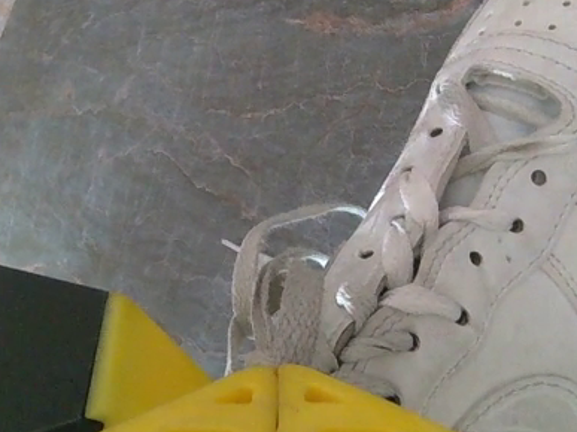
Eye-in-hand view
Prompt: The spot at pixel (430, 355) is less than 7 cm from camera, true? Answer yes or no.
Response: No.

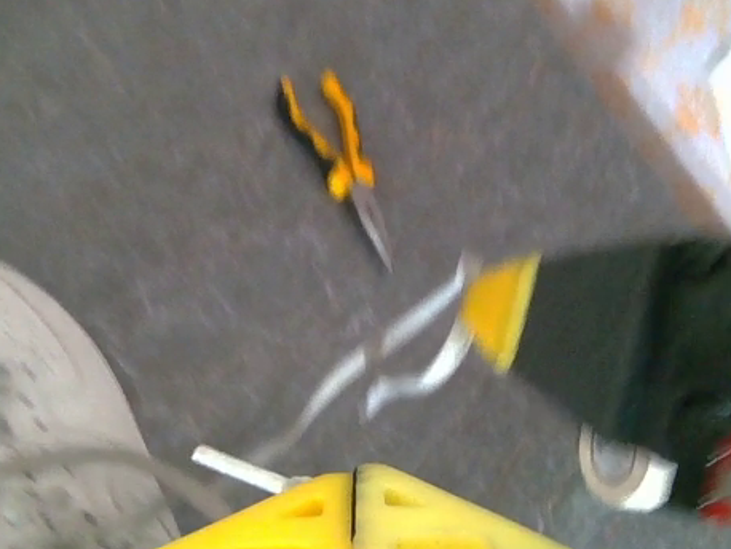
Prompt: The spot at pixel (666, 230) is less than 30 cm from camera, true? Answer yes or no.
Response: No.

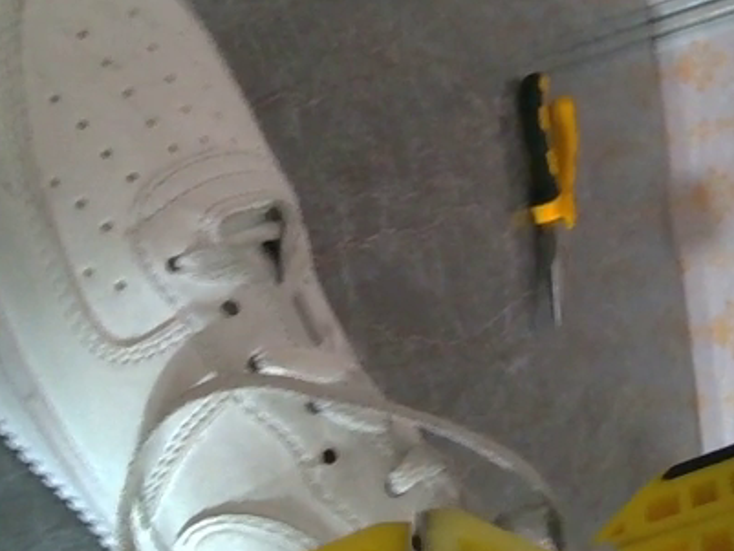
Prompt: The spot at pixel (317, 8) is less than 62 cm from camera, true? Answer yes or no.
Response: Yes.

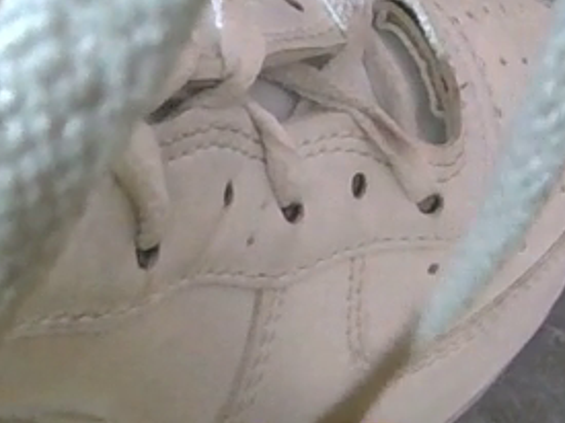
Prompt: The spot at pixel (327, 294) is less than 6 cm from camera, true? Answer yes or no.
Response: No.

